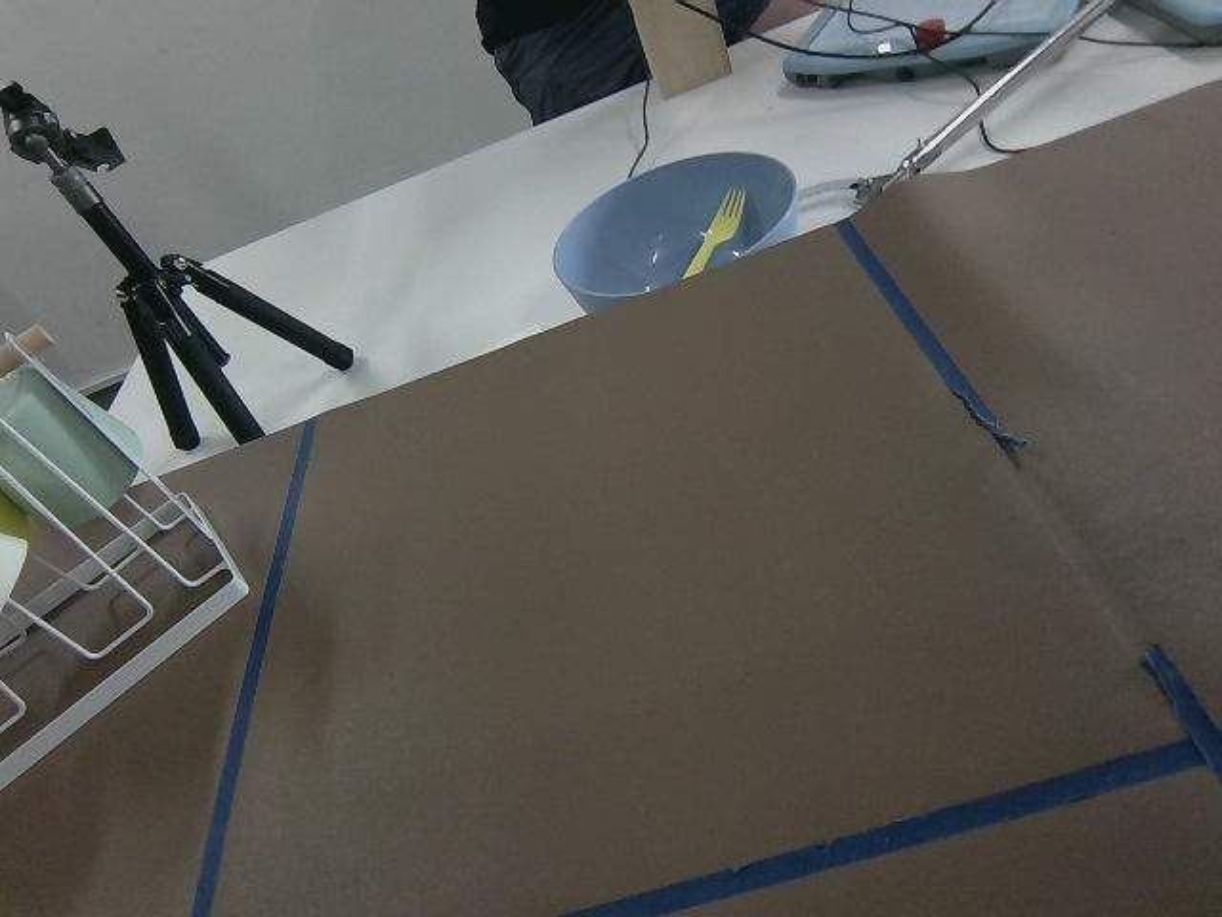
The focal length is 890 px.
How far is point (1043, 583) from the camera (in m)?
0.357
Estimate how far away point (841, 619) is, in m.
0.377
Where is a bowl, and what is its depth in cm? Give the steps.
Location: (631, 247)
Edges: (553, 267), (793, 177)
Apparent size = sqrt((793 - 553)^2 + (267 - 177)^2) = 256 px
Physical size ≈ 19.3 cm
Distance = focal length * physical size / apparent size = 890 * 19.3 / 256 = 67.1 cm
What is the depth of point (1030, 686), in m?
0.330
